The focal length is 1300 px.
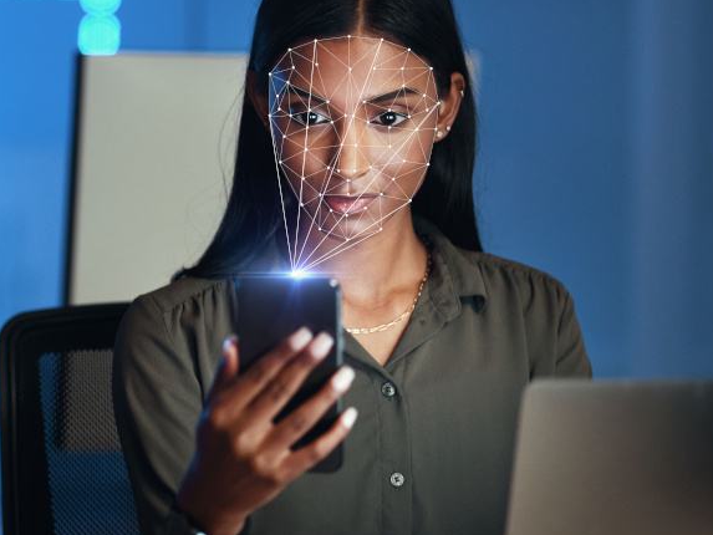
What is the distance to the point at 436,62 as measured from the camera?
138 cm

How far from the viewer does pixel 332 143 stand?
127 cm

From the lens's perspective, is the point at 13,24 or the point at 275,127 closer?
the point at 275,127

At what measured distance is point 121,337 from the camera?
1322mm

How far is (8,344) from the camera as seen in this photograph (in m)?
1.42

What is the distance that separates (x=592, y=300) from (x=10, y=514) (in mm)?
3281

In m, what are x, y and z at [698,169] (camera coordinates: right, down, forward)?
(1.15, -0.33, 4.41)

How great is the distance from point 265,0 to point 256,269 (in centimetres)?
29

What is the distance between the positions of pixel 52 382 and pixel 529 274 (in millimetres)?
551

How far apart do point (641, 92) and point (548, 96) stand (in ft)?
1.04

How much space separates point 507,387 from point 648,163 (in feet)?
10.3

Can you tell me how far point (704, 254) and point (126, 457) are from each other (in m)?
3.44

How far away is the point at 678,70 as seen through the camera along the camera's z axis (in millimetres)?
4388

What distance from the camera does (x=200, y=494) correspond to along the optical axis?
0.98 metres

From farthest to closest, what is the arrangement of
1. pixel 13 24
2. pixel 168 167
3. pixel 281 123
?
pixel 13 24
pixel 168 167
pixel 281 123

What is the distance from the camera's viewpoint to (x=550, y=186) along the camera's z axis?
173 inches

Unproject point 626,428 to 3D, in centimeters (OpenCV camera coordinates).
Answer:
(16, 10, 78)

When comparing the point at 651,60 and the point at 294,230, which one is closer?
the point at 294,230

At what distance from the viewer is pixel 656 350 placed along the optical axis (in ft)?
14.6

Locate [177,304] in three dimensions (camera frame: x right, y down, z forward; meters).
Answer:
(-0.19, 0.04, 1.36)

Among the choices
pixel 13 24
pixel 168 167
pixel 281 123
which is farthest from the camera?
pixel 13 24

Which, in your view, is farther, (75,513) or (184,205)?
(184,205)

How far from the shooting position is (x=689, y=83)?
440 cm
